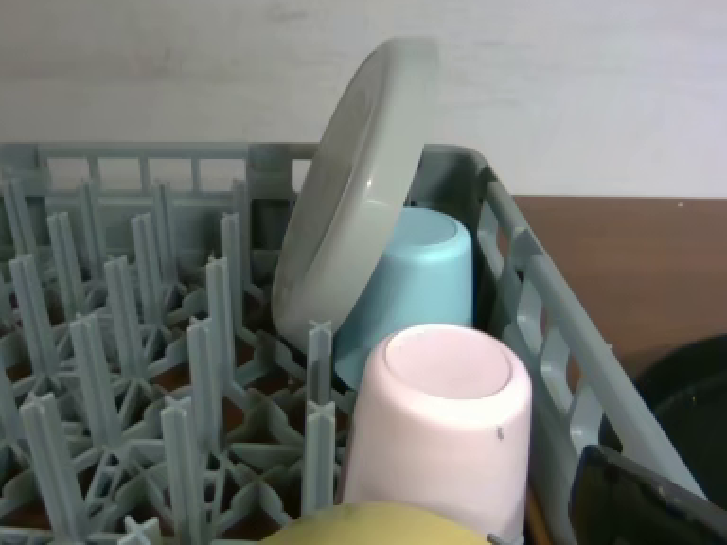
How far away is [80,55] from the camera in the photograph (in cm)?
54.9

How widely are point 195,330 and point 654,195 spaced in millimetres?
538

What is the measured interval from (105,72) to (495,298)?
1.393 ft

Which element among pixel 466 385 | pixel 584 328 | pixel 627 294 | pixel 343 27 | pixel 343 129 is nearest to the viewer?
pixel 466 385

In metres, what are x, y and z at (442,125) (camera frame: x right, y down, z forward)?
(0.073, -0.141, 0.607)

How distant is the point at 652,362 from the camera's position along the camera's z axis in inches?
16.39

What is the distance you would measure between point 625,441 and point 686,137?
49.2 centimetres

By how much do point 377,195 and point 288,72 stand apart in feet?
1.168

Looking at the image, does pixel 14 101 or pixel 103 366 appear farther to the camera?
pixel 14 101

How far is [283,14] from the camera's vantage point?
54.7 centimetres

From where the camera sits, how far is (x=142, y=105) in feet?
1.892

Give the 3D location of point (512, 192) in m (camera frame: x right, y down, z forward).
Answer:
(0.146, -0.081, 0.645)

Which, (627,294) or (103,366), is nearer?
(103,366)

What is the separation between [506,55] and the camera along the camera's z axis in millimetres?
579

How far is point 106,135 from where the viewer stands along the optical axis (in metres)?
0.589

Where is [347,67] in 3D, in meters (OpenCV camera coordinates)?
(-0.016, -0.191, 0.574)

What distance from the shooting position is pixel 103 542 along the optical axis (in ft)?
0.830

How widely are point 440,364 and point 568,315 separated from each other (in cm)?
8.4

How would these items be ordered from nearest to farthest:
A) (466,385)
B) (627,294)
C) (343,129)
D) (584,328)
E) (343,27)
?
1. (466,385)
2. (584,328)
3. (343,129)
4. (627,294)
5. (343,27)

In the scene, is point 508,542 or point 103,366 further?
point 103,366

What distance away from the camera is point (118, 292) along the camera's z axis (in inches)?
12.79

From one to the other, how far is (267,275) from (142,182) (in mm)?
125

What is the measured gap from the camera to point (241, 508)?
0.277 m
